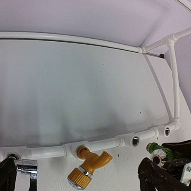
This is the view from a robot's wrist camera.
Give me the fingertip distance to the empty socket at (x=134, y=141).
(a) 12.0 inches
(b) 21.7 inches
a

